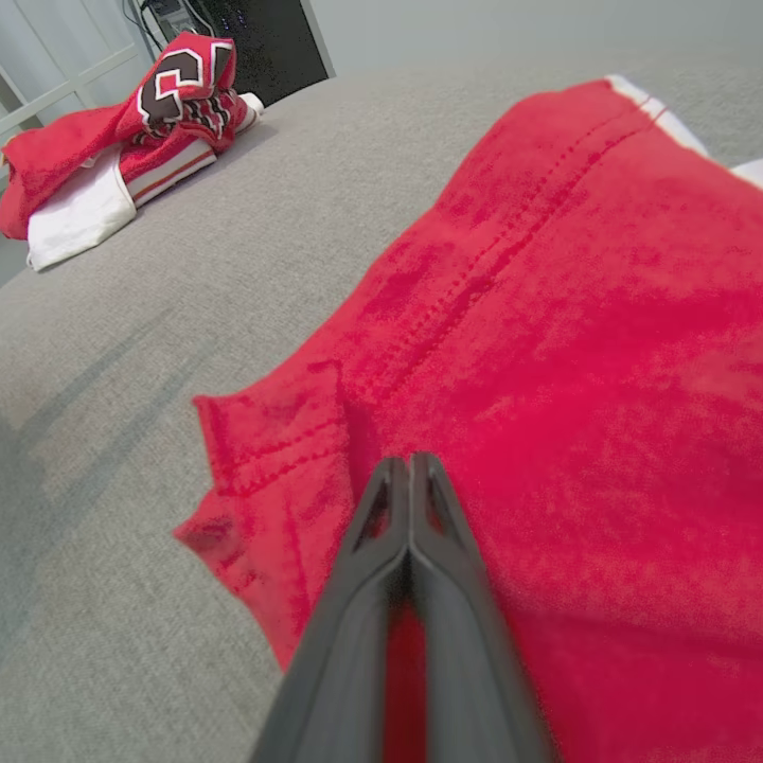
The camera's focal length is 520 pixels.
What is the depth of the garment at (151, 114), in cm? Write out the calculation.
Real span ≈ 16.4 cm
Edge pixels: (10, 177), (234, 78)
Apparent span = sqrt((234 - 10)^2 + (177 - 78)^2) = 245 px
Depth = focal length * real span / apparent span = 520 * 16.4 / 245 = 34.8 cm
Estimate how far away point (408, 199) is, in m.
0.23
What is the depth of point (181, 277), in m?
0.26
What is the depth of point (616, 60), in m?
0.27
